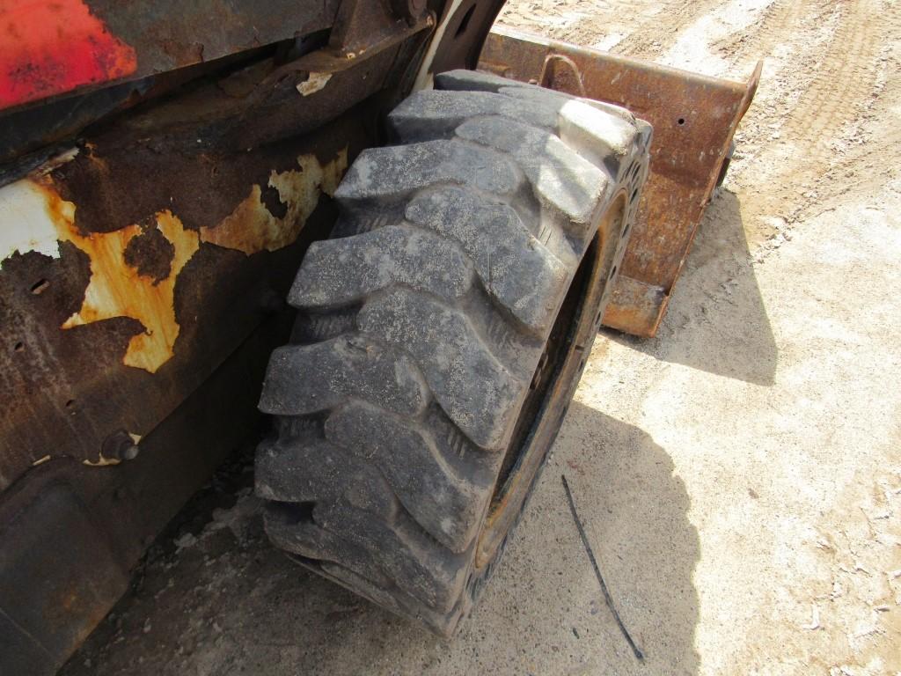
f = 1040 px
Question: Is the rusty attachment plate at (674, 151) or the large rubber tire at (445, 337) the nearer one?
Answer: the large rubber tire

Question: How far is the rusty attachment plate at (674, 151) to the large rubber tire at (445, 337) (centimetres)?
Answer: 123.3 centimetres

